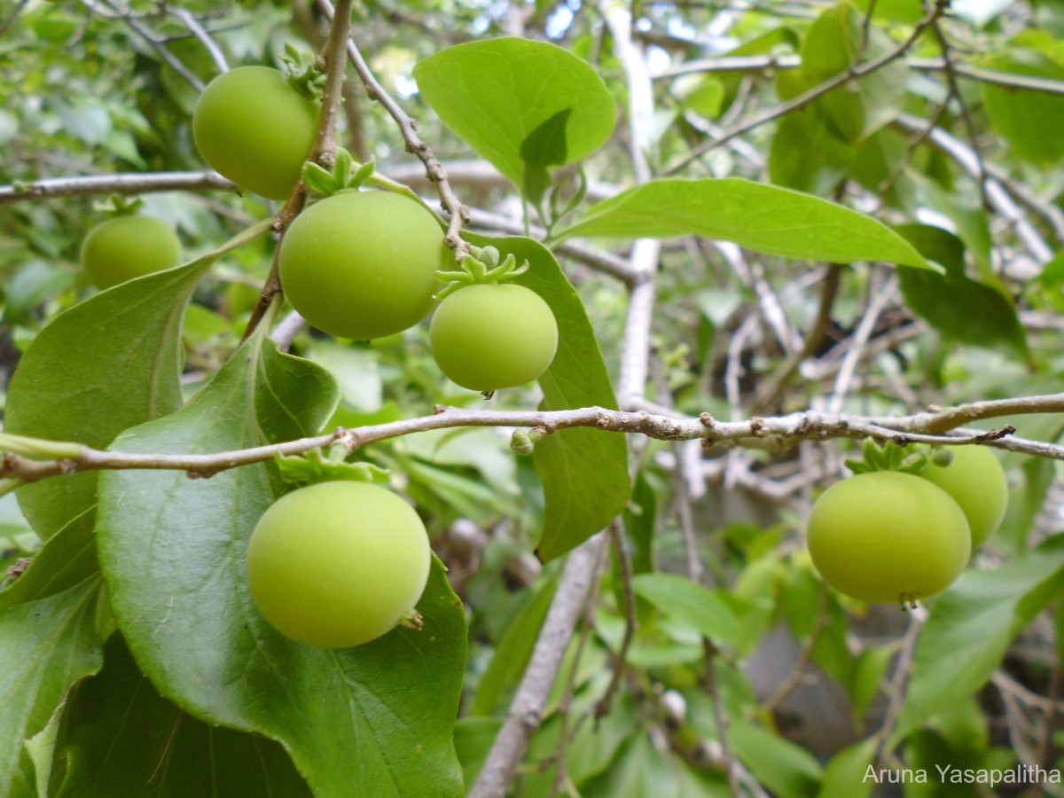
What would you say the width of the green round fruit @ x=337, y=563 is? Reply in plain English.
Probably around 23 mm.

